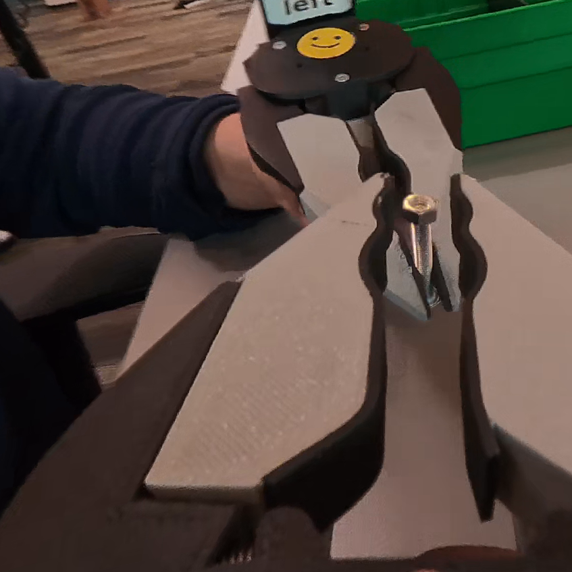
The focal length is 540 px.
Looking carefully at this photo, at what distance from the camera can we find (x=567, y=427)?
0.066 meters

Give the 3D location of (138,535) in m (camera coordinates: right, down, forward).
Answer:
(-0.014, 0.026, 0.068)

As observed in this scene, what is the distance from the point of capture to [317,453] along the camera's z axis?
0.231 ft

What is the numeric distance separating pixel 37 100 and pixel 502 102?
34.3 centimetres

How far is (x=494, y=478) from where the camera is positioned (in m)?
0.071

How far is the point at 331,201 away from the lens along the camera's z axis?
0.189m

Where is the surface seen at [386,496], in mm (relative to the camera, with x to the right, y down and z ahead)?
(42, 82, 221)

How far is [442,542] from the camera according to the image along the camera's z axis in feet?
0.655

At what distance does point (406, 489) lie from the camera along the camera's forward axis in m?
0.219

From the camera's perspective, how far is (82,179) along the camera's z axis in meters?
0.436

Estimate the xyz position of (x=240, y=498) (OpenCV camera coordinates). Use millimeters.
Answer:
(-4, 24, 69)

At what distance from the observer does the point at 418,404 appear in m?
0.245

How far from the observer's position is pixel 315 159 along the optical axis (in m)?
0.204
